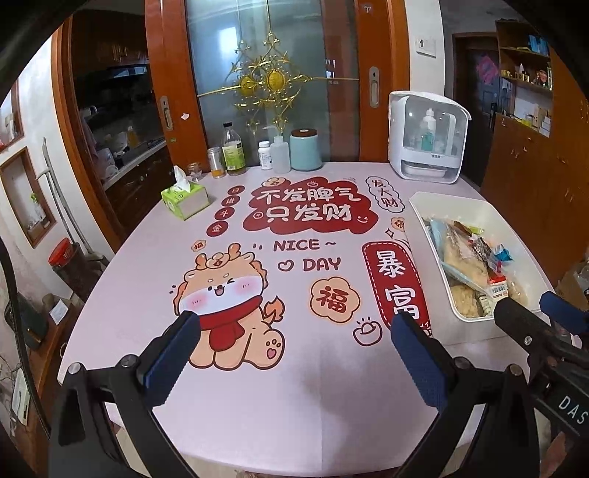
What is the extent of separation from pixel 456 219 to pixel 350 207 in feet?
0.903

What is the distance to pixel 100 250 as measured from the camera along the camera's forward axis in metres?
1.146

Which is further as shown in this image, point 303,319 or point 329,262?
point 329,262

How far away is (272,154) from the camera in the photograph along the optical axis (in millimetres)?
718

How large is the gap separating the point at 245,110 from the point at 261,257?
24.06 inches

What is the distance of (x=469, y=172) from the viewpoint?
7.588 feet

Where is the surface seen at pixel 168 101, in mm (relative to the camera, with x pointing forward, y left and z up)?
(661, 497, 591)

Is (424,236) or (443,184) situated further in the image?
(443,184)

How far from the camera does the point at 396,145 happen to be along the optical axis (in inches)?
24.40

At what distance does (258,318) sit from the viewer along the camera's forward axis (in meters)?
0.337

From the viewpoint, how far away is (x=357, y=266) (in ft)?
1.322

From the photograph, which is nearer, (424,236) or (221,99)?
(424,236)

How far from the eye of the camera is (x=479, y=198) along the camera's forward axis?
22.39 inches

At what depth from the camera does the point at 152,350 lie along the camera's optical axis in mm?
70

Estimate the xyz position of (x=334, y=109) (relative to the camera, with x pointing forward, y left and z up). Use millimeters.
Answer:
(713, -153, 516)

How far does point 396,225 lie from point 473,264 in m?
0.225

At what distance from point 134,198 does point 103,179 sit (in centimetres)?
31.6

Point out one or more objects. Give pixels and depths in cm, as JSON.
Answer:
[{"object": "printed tablecloth", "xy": [294, 396], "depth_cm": 24.4}]
